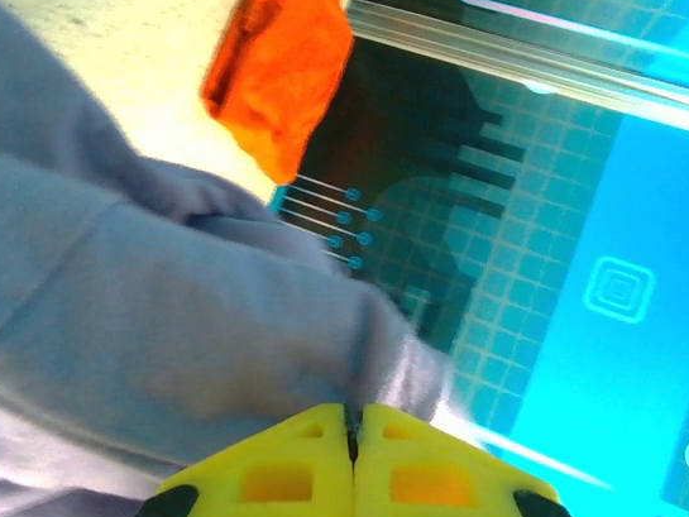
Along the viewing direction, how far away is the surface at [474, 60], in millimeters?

about 694 mm

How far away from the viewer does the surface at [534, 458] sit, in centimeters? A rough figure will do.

about 64 cm

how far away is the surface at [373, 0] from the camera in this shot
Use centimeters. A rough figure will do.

about 70 cm

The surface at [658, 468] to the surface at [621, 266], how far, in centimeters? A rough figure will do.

about 26 cm

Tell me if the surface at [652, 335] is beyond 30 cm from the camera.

yes

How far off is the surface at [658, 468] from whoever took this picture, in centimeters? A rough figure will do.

about 61 cm

